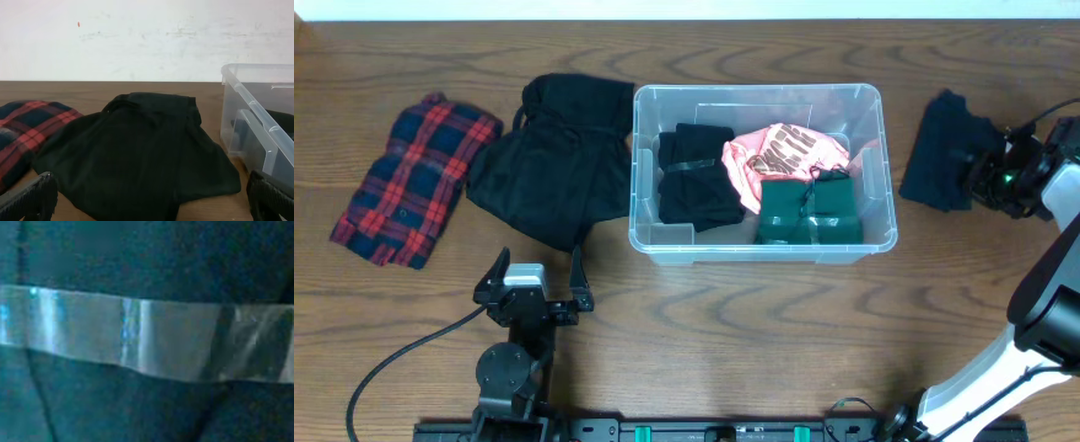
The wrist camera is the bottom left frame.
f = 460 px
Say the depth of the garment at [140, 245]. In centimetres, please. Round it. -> 11
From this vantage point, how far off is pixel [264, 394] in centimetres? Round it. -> 9
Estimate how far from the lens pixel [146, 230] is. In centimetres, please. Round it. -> 11
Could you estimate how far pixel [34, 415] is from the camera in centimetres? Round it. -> 13
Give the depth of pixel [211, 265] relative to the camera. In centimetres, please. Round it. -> 10
